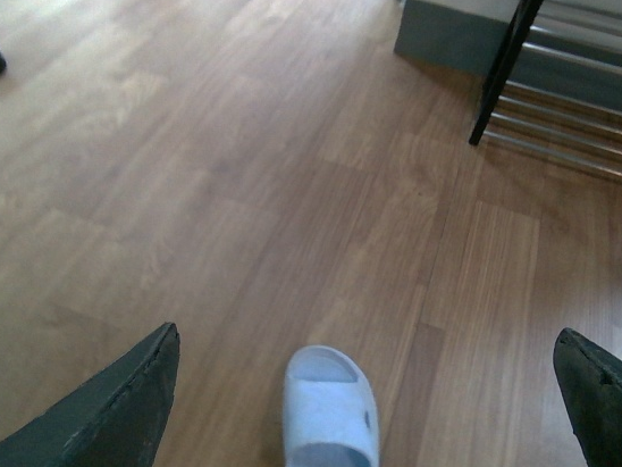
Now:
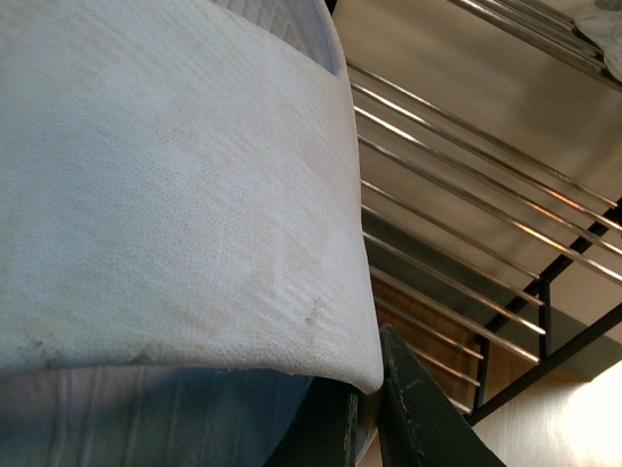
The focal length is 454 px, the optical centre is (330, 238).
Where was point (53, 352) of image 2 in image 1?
moved
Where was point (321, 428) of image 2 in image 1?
on the gripper
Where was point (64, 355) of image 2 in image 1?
moved
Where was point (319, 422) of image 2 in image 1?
on the gripper
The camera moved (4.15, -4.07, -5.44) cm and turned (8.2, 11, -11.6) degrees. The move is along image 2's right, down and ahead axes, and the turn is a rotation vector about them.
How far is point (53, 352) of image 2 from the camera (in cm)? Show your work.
In image 1: it moved, so can't triangulate
Depth by eye ≈ 5.1 cm
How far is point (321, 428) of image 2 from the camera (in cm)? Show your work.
In image 1: it moves with the camera, so can't triangulate
Depth by eye ≈ 6.6 cm
